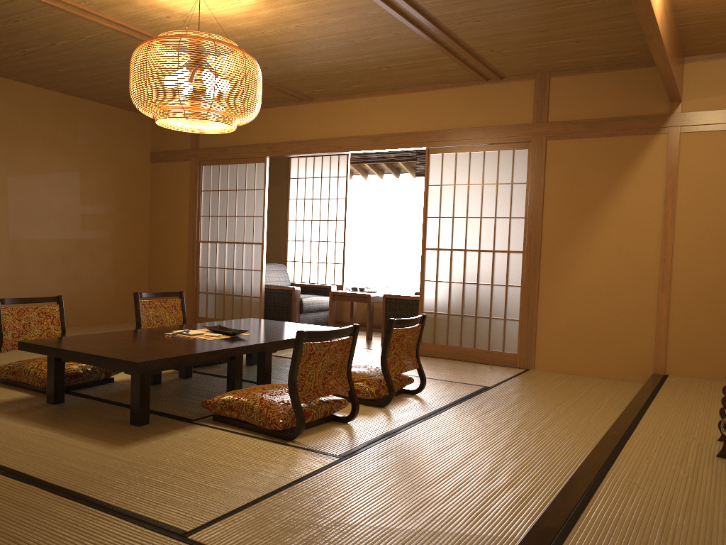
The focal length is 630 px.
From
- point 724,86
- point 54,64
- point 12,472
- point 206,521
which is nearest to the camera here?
point 206,521

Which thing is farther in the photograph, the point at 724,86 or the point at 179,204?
the point at 179,204

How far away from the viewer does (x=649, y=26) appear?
3.29 metres

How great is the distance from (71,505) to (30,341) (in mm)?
1647

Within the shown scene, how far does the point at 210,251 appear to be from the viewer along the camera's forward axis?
36.2 feet

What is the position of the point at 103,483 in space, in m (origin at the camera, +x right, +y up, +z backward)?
(-1.00, -0.76, -2.42)

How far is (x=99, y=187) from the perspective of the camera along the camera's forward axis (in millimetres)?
7112

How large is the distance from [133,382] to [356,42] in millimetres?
2963

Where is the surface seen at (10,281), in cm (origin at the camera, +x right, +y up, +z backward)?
(-353, 4, -630)

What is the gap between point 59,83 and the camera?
6.25 meters

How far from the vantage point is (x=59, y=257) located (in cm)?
674

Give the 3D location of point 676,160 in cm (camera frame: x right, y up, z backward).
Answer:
(237, 94, -477)

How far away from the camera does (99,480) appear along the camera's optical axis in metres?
2.45

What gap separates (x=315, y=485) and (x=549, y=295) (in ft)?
11.0

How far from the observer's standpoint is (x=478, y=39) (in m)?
4.53

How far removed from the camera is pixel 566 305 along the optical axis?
205 inches

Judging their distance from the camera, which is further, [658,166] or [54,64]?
[54,64]

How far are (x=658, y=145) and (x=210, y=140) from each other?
4.70 m

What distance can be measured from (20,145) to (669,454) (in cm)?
632

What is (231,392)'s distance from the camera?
3377 millimetres

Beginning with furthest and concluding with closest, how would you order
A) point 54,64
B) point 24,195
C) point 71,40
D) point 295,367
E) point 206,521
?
1. point 24,195
2. point 54,64
3. point 71,40
4. point 295,367
5. point 206,521

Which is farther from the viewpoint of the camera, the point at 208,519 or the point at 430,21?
the point at 430,21

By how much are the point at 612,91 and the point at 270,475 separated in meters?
4.10
